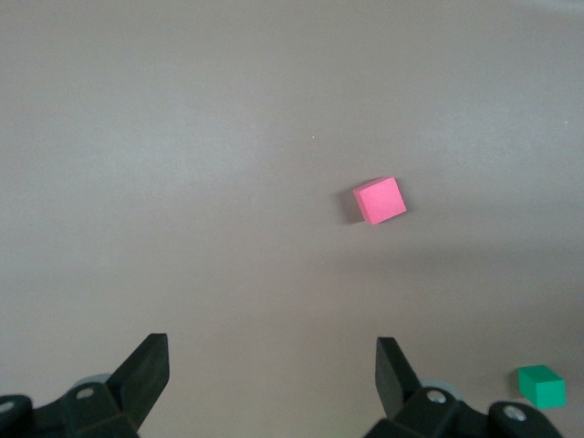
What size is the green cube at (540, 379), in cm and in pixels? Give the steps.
Real span ≈ 7.2 cm
Endpoints: (539, 365), (544, 407)
Span in pixels = √((544 - 539)² + (407 - 365)²) = 42 px
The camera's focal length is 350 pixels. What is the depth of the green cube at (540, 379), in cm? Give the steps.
Depth = focal length · real span / span in pixels = 350 · 7.2 / 42 = 60.0 cm
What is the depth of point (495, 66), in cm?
58.7
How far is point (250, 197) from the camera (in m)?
0.622
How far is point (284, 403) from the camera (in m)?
0.675
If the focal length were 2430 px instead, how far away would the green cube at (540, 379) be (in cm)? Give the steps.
Depth = focal length · real span / span in pixels = 2430 · 7.2 / 42 = 416.6 cm
